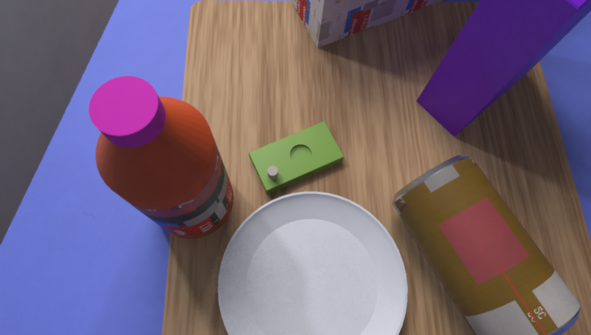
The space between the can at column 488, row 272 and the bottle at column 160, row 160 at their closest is 12.1 centimeters.
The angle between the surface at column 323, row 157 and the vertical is 90°.
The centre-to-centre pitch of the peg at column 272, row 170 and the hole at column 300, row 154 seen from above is 2.9 centimeters.
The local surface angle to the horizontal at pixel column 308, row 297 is 0°.
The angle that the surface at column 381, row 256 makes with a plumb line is 63°.
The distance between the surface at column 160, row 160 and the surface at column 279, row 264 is 14.1 centimeters.
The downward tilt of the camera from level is 69°.
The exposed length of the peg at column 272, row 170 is 0.9 centimeters.
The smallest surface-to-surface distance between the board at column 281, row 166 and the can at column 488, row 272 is 5.2 centimeters.
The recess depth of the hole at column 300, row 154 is 0.3 centimeters.
